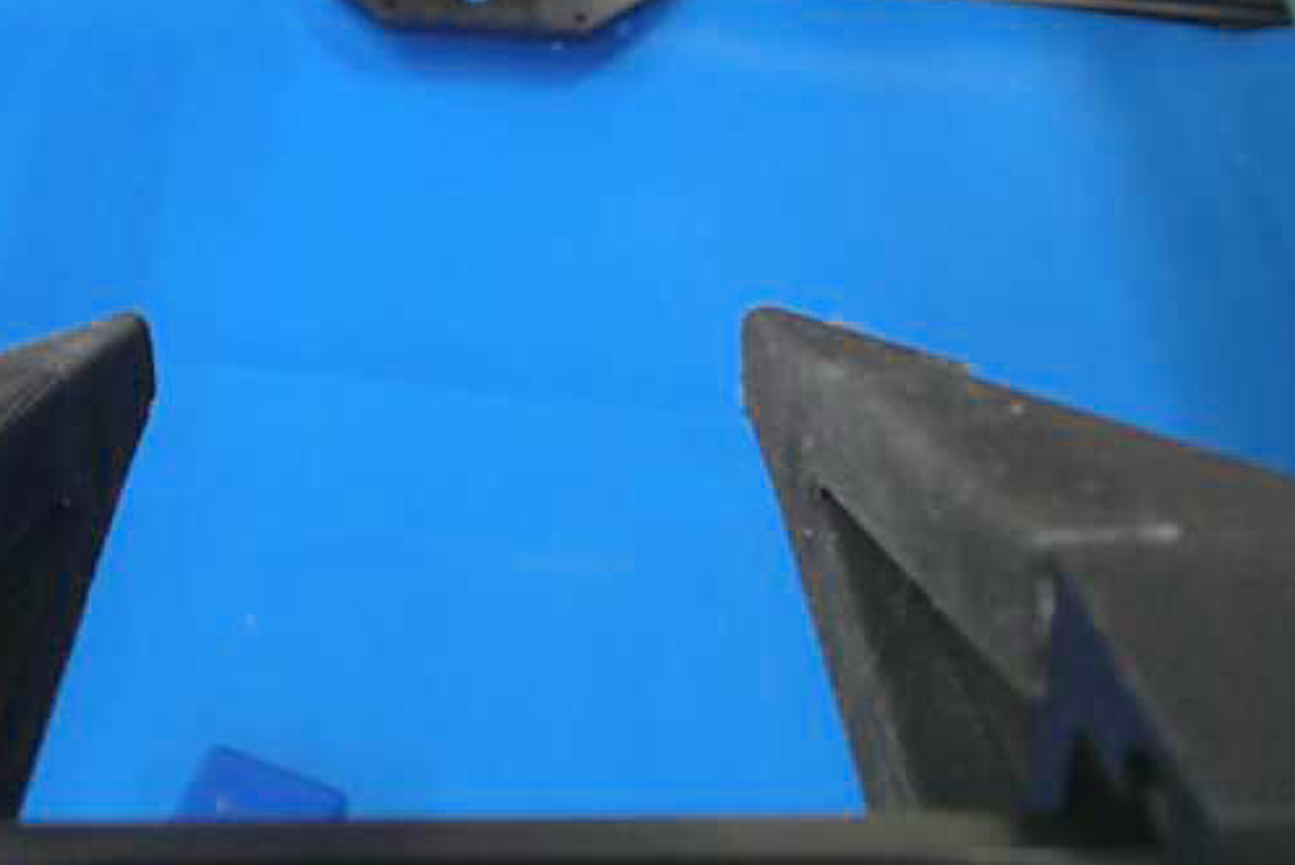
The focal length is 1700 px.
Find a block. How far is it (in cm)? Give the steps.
Position in the image: (262, 790)
Edges: (188, 784), (324, 781)
Apparent size = √((324 − 188)² + (784 − 781)²) = 136 px
True size ≈ 3.6 cm
Distance from the camera = focal length × true size ÷ apparent size = 1700 × 3.6 ÷ 136 = 45.0 cm
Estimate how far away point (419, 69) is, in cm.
68.6
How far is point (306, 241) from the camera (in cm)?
62.2
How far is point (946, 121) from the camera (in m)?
0.682
